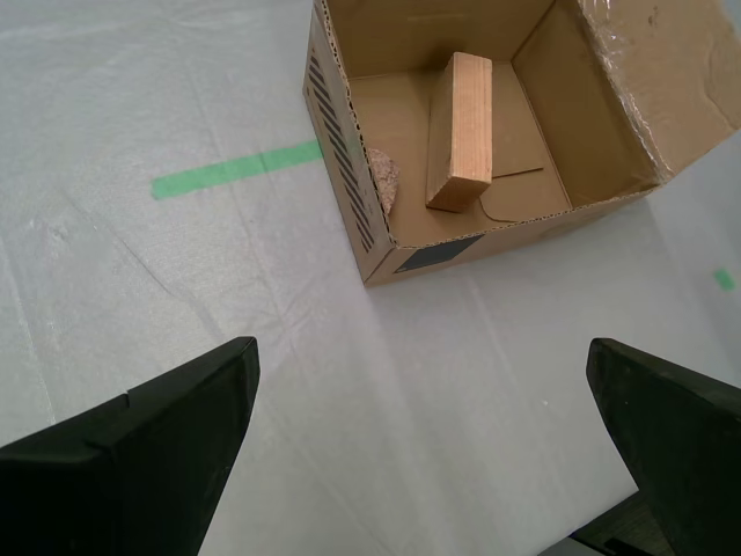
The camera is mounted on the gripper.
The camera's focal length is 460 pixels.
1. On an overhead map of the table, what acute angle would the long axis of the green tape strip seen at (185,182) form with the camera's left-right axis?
22°
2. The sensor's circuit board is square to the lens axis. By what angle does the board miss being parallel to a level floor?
19°
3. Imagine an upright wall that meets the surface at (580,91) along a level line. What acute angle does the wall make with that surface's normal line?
87°
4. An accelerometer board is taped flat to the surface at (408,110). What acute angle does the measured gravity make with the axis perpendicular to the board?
0°
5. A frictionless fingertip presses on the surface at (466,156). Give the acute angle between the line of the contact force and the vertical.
2°
